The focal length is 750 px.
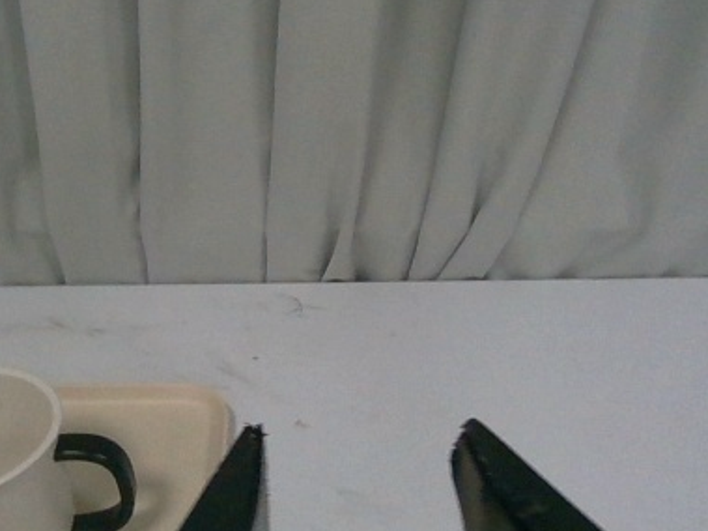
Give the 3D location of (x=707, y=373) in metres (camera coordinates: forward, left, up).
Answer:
(0.565, -0.252, -0.078)

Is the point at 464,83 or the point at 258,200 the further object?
the point at 258,200

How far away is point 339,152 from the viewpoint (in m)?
0.55

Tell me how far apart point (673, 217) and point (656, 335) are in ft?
0.32

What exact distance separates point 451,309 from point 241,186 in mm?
196

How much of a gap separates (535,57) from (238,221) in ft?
0.82

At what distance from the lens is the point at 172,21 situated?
48.7 centimetres

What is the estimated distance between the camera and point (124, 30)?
49.2cm

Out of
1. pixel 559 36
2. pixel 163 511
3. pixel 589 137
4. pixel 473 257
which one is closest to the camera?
pixel 163 511

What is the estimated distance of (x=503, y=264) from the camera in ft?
2.13

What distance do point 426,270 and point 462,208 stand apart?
69 mm

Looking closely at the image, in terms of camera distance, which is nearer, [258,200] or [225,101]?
[225,101]

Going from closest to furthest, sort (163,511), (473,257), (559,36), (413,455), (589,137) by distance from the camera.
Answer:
1. (163,511)
2. (413,455)
3. (559,36)
4. (589,137)
5. (473,257)

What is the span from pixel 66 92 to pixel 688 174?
1.534 ft

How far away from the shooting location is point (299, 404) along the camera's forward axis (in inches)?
19.84

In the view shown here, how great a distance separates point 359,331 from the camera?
58.0cm

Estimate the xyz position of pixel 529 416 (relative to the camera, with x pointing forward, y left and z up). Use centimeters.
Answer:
(51.1, -11.6, -10.0)

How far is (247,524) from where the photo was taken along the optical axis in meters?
0.08

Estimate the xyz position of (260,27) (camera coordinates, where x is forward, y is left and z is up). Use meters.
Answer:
(0.501, 0.064, 0.162)

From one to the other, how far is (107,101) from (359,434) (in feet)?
0.94

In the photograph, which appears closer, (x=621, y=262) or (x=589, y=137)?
(x=589, y=137)

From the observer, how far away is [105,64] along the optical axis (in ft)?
1.63

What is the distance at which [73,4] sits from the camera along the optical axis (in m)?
0.47
